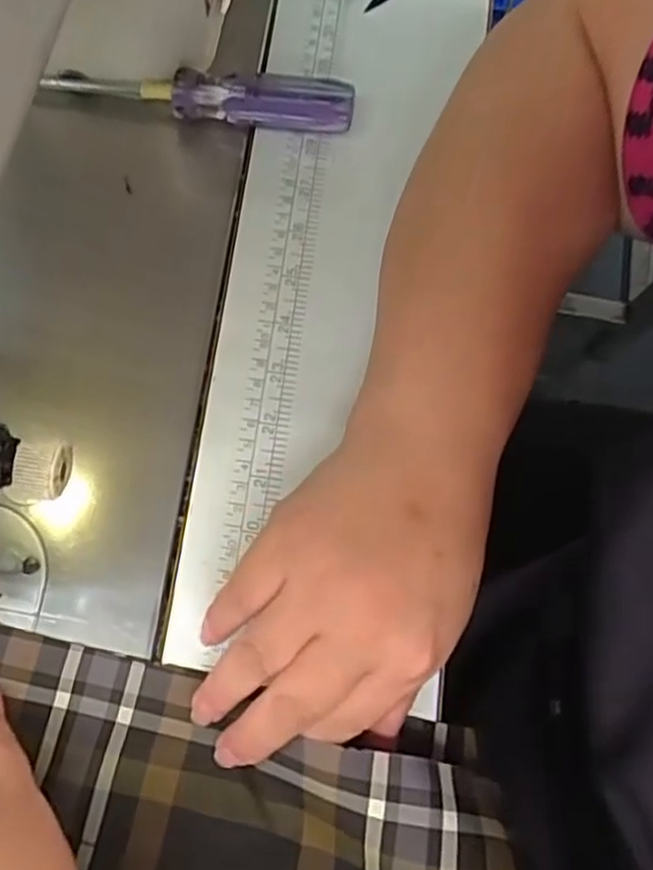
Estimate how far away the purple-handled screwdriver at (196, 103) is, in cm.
37.8
